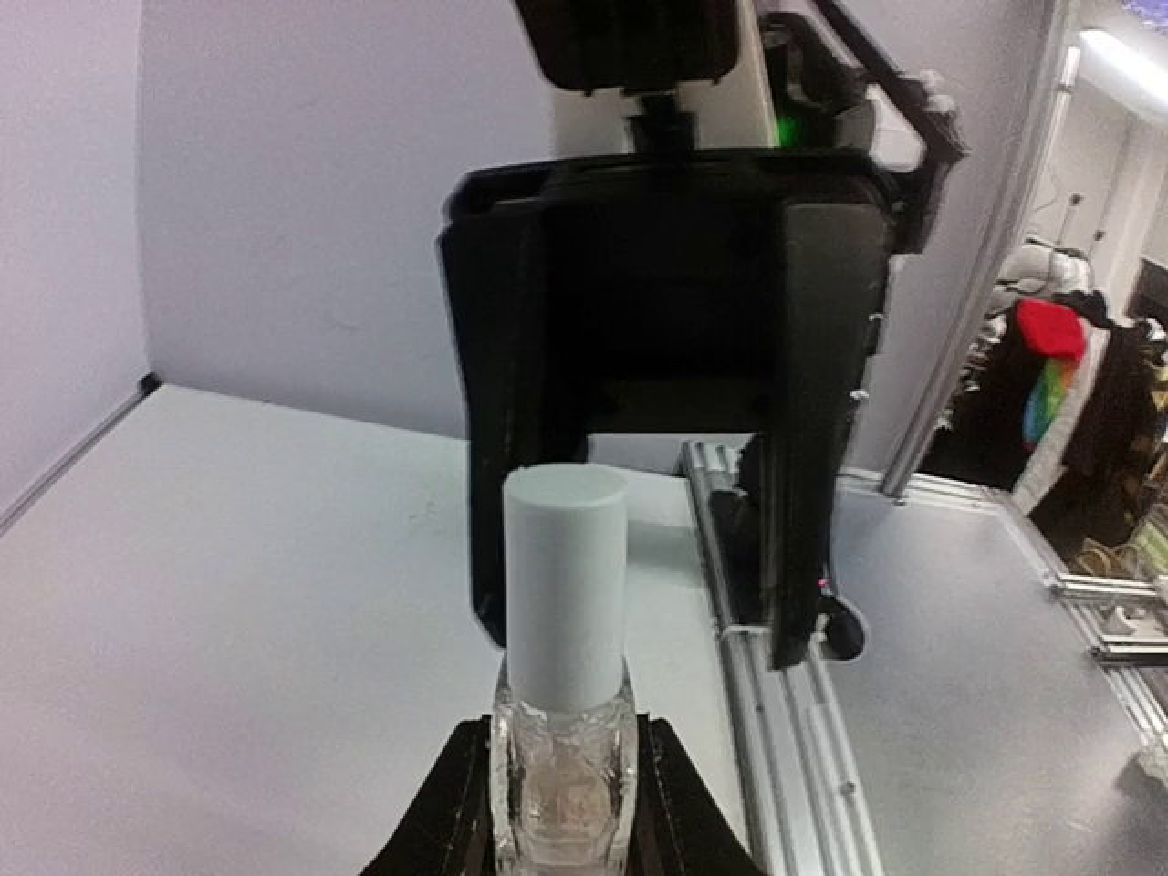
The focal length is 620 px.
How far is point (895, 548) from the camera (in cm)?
69.2
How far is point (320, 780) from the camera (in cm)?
34.9
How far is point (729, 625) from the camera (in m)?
0.544
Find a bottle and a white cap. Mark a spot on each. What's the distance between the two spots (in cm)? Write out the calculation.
Bottle: pixel (566, 712), depth ≈ 7.2 cm
White cap: pixel (566, 515), depth ≈ 6.9 cm
Offset in the image plane ≈ 2.6 cm
Depth offset = 7.2 - 6.9 = 0.3 cm
Distance = √(offset in the image plane² + depth offset²) = √(2.6² + 0.3²) = 2.6 cm
